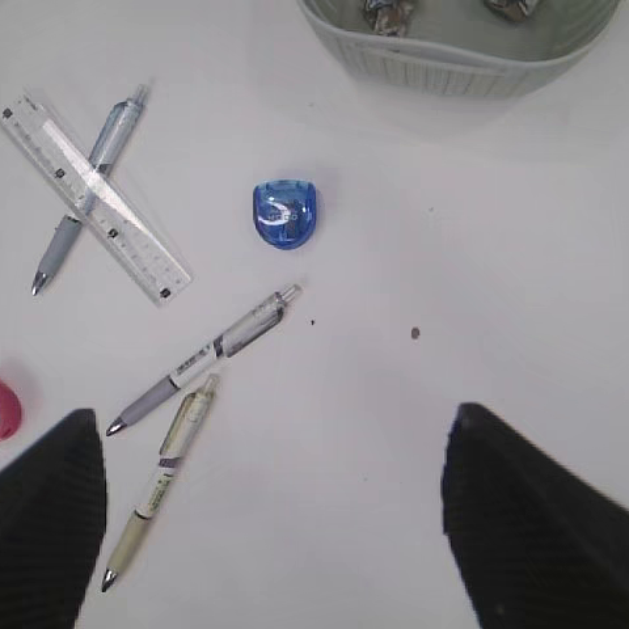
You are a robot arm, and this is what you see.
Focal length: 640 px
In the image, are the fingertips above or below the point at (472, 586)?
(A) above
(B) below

A

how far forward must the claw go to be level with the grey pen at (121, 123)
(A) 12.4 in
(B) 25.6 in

A

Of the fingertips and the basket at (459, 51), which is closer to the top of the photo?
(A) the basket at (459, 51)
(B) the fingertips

A

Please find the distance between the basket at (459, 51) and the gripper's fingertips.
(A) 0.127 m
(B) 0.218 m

B

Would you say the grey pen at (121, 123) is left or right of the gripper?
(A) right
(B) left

B

